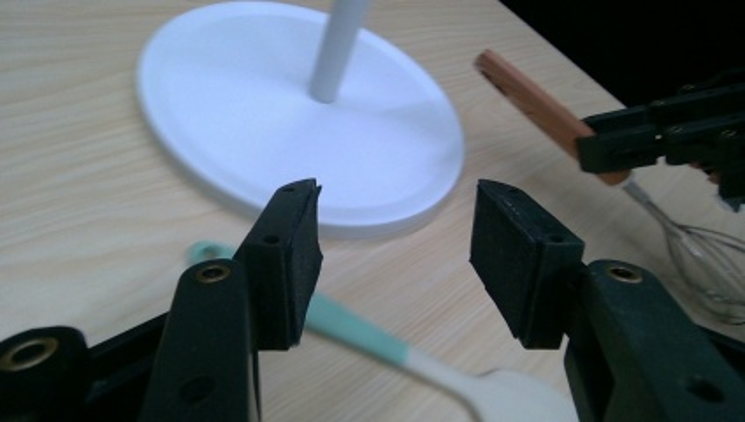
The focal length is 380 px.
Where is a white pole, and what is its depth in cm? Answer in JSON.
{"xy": [324, 74], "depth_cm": 23.4}
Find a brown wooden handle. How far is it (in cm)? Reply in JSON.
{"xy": [543, 109], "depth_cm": 23.1}
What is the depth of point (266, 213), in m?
0.089
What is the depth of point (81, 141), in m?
0.183
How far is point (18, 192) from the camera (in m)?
0.160
